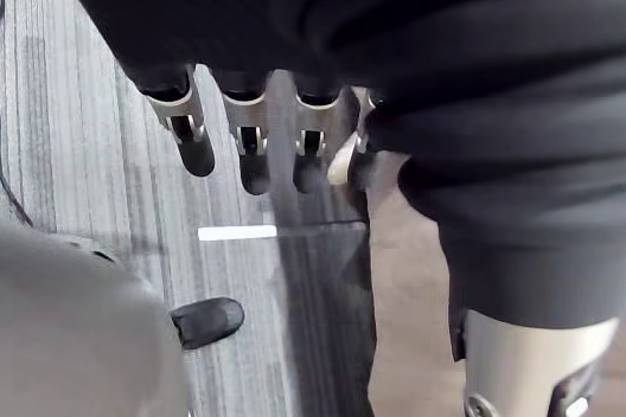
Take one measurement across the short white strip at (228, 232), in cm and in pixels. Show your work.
Actual size: about 12.7 cm
Opposite edges: (198, 234), (276, 231)
Size in pixels = sqrt((276 - 198)^2 + (234 - 231)^2) = 78 px
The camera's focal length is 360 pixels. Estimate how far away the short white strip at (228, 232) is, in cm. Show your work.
Distance from the camera = focal length * actual size / size in pixels = 360 * 12.7 / 78 = 58.6 cm
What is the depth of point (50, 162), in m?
0.54
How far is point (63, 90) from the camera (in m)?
0.56
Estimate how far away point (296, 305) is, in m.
0.61
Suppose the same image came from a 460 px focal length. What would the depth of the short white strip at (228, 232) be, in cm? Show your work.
Distance from the camera = focal length * actual size / size in pixels = 460 * 12.7 / 78 = 74.9 cm
